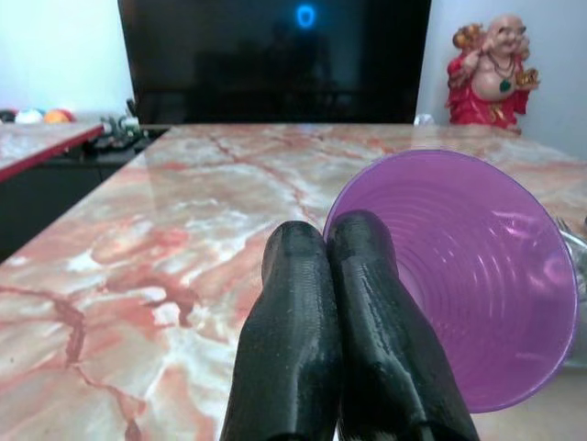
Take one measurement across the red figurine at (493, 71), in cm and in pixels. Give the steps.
Actual size ≈ 29.3 cm
Opposite edges: (450, 64), (537, 78)
Size in pixels = √((537 - 450)² + (78 - 64)²) = 88 px
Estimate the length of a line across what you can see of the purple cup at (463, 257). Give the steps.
Actual size ≈ 7.6 cm
Opposite edges: (382, 159), (556, 369)
Size in pixels = √((556 - 382)² + (369 - 159)²) = 273 px
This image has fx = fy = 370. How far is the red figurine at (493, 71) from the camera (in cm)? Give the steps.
Depth = focal length · actual size / size in pixels = 370 · 29.3 / 88 = 123.2 cm
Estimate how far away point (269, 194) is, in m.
0.542
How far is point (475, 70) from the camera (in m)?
1.281
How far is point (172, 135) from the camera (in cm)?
88.0
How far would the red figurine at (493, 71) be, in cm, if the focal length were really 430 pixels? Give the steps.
Depth = focal length · actual size / size in pixels = 430 · 29.3 / 88 = 143.2 cm
